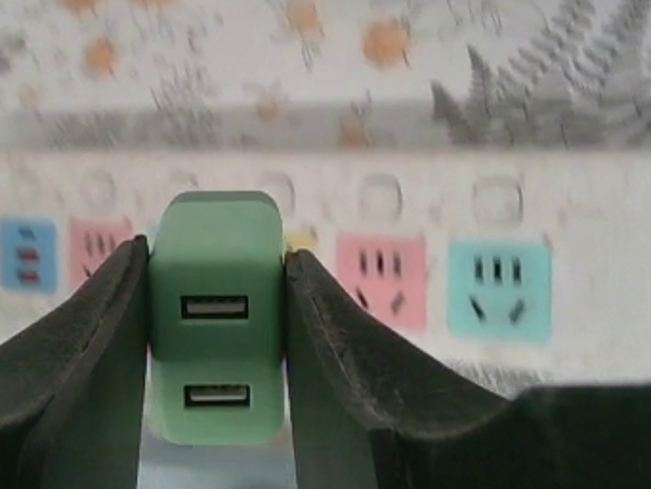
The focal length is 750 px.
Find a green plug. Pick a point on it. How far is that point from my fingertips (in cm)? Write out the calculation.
Where the fingertips would meet: at (218, 263), depth ≈ 14.9 cm
Green plug: at (218, 331), depth ≈ 13.8 cm
Ahead = object depth − fingertip depth = 13.8 − 14.9 = -1.1 cm
Right of the fingertips ≈ 0.0 cm
Down from the fingertips ≈ 1.1 cm
Distance = √(ahead² + right² + down²) = √((-1.1)² + 0.0² + 1.1²) = 1.6 cm
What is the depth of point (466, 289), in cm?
26.7
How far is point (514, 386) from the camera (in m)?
0.290
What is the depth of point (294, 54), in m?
0.322
